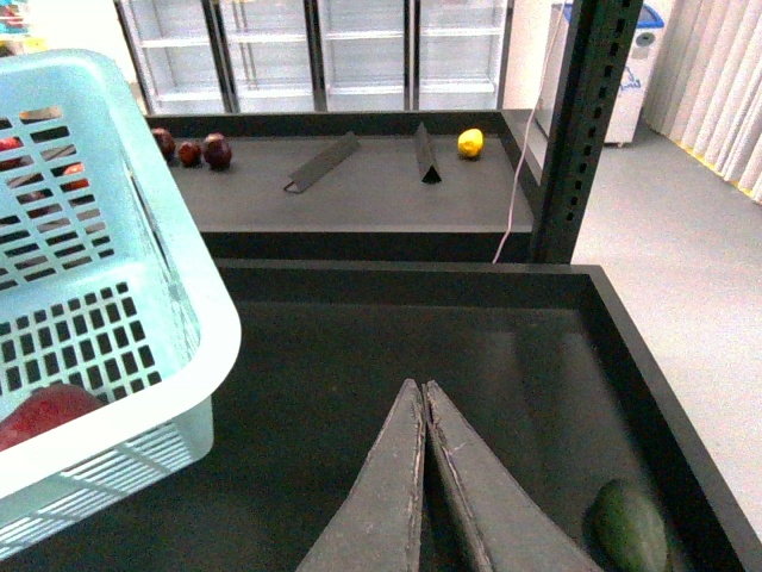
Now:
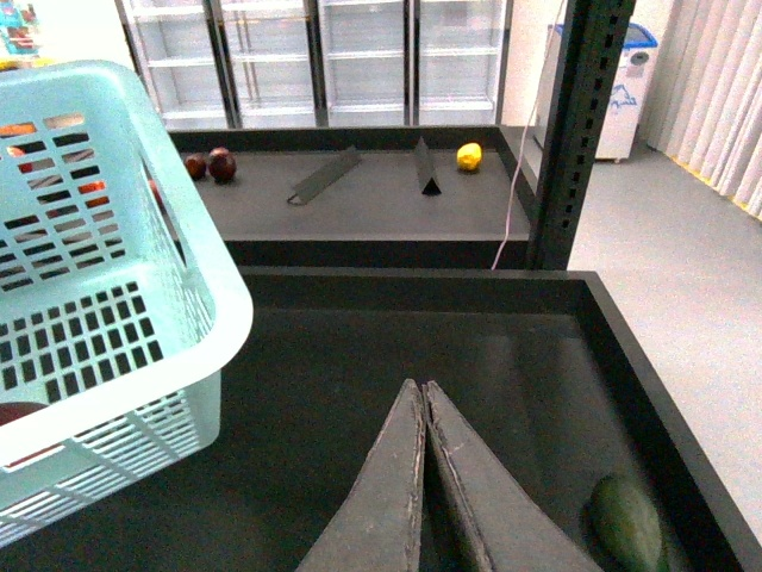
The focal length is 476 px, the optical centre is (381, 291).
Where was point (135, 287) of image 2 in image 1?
[125, 288]
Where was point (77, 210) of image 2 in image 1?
[61, 209]
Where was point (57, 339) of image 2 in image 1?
[44, 344]
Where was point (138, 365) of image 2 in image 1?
[128, 371]
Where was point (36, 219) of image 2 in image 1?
[17, 220]
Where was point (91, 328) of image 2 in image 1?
[79, 332]
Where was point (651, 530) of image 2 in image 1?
[656, 540]
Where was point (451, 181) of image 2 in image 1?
[452, 169]
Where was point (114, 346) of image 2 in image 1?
[104, 351]
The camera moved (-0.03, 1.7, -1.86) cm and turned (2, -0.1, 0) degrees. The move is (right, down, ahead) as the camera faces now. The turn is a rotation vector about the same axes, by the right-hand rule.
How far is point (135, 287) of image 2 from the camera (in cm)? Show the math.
In image 1: (125, 288)
Lens distortion: small
Corrected for the turn = (125, 288) rotated by (-2, 0.1, 0) degrees = (126, 305)
Shift in y = 305 − 287 = 18 px
Pixels from centre = 305 − 291 = 14 px
Depth = (focal length × move down − pixels from centre × move ahead) / shift = (476 × 1.7 − 14 × (-1.86)) / 18 = (809.2 − (-26.04)) / 18 = 835.24 / 18 = 46.4 cm
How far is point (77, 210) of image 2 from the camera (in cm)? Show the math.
In image 1: (61, 209)
Lens distortion: small
Corrected for the turn = (61, 209) rotated by (-2, 0.1, 0) degrees = (64, 226)
Shift in y = 226 − 210 = 16 px
Pixels from centre = 226 − 291 = -65 px
Depth = (focal length × move down − pixels from centre × move ahead) / shift = (476 × 1.7 − (-65) × (-1.86)) / 16 = (809.2 − 120.9) / 16 = 688.3 / 16 = 43.0 cm
